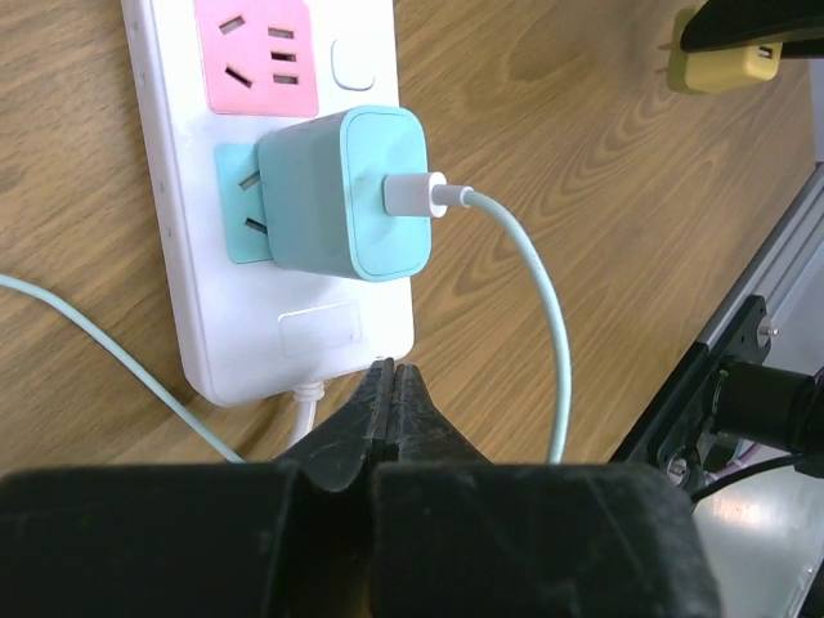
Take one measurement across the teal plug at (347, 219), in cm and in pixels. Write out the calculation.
Physical size: about 3.8 cm
Edge pixels: (338, 114), (353, 277)
Size in pixels = sqrt((353 - 338)^2 + (277 - 114)^2) = 164 px
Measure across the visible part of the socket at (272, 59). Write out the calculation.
Physical size: about 3.2 cm
Edge pixels: (202, 59), (313, 59)
Size in pixels = 313 - 202 = 111 px
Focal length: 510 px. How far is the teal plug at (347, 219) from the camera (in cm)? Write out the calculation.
Depth = focal length * physical size / size in pixels = 510 * 3.8 / 164 = 11.8 cm
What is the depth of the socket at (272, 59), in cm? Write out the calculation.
Depth = focal length * physical size / size in pixels = 510 * 3.2 / 111 = 14.7 cm
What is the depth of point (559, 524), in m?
0.03
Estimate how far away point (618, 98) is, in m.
0.29
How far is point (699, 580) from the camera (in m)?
0.03
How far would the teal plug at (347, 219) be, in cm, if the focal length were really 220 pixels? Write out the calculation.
Depth = focal length * physical size / size in pixels = 220 * 3.8 / 164 = 5.1 cm
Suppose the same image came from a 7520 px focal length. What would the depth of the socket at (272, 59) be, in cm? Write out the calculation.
Depth = focal length * physical size / size in pixels = 7520 * 3.2 / 111 = 216.8 cm
